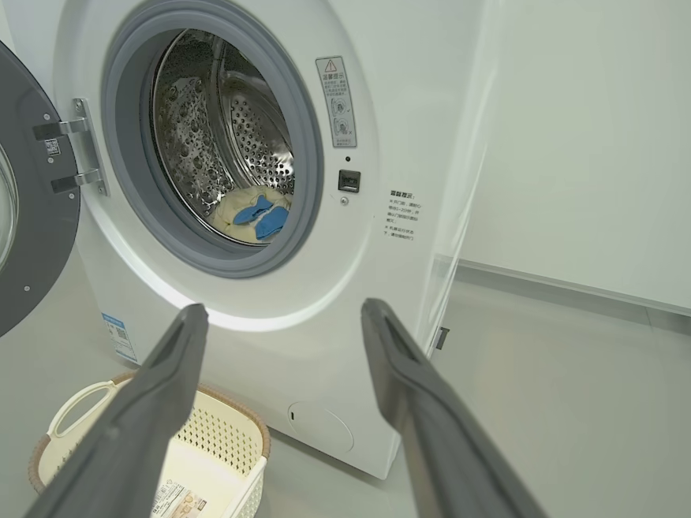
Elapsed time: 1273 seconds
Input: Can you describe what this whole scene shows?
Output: A white front-loading washing machine stands with its door open, and some cream and blue fabric lies inside its metal drum. A cream plastic basket with a brown rim sits on the floor in front of it. Two grey gripper fingers reach into the view from the bottom.
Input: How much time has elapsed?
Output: 1273 seconds
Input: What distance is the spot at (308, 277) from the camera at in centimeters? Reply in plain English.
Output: In this image, the depth of the spot at (308, 277) is roughly 47.4 cm.
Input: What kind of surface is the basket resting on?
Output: It is resting on a smooth, plain grey floor.
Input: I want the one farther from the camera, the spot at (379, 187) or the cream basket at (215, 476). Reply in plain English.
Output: In terms of distance to the camera, between the spot at (379, 187) and the cream basket at (215, 476) the larger belongs to the cream basket at (215, 476).
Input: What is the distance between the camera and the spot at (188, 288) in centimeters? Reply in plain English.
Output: From where the picture was taken, the spot at (188, 288) is about 57.6 cm away.
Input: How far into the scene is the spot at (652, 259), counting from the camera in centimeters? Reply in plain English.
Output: From the viewpoint of this photo, the spot at (652, 259) is 96.4 cm away.
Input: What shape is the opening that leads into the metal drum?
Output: The opening is round.
